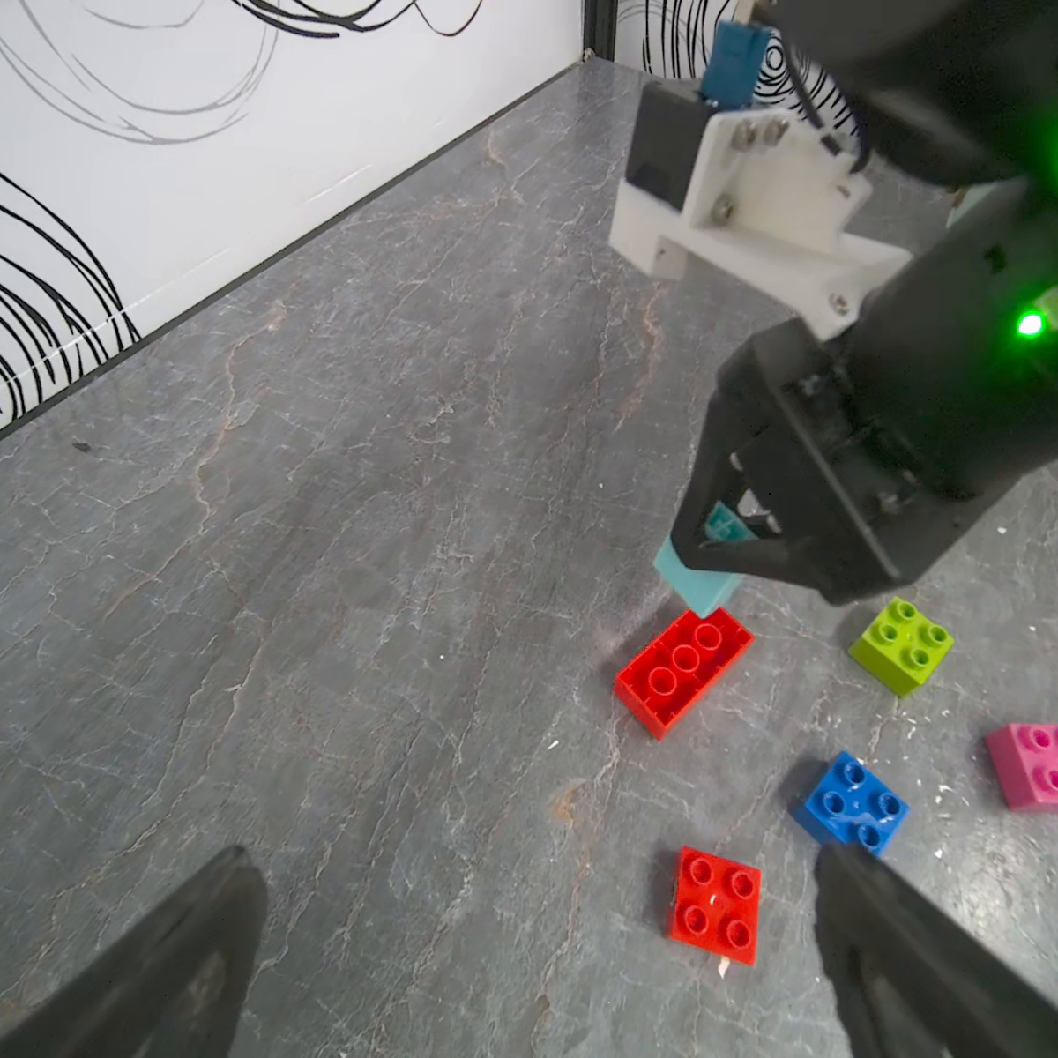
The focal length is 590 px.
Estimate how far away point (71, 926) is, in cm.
25.2
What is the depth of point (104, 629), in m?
0.324
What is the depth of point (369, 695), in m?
0.301
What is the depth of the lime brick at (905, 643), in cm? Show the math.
Physical span ~ 3.7 cm
Endpoints: (877, 678), (927, 618)
Apparent span = sqrt((927 - 877)**2 + (678 - 618)**2) = 78 px
Depth = focal length * physical span / apparent span = 590 * 3.7 / 78 = 28.0 cm
